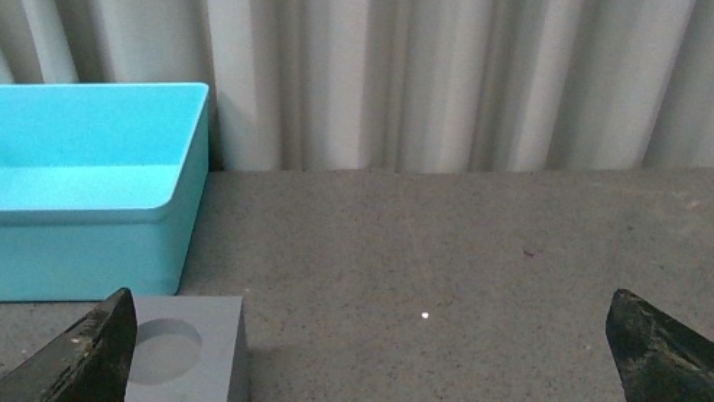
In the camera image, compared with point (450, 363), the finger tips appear higher.
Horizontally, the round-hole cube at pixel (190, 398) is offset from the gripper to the left.
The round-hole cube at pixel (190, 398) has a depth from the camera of 0.30m.
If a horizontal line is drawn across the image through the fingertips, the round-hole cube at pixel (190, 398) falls below it.
